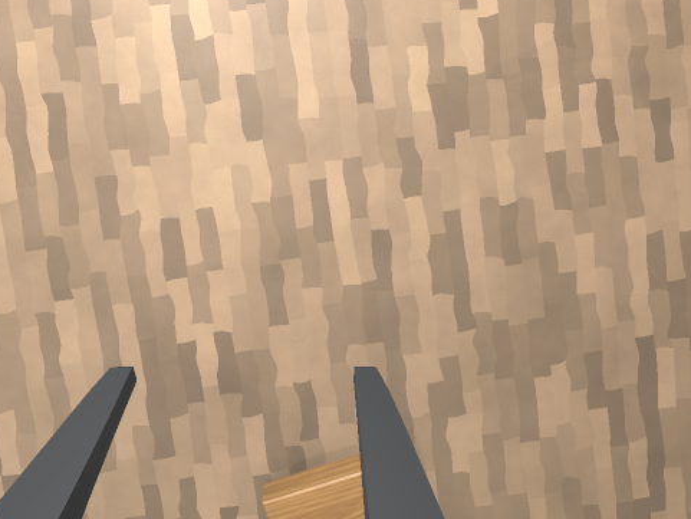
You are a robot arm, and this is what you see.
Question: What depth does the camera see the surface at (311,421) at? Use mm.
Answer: I'd estimate 310 millimeters.

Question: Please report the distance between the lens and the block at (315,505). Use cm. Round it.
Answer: It's 29 centimeters away.

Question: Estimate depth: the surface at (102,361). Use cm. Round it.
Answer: Roughly 29 centimeters.

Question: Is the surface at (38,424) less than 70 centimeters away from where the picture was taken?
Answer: Yes

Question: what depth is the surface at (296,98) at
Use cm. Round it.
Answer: It's about 29 centimeters away.

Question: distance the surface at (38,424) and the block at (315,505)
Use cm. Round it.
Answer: It comes to 18 centimeters.

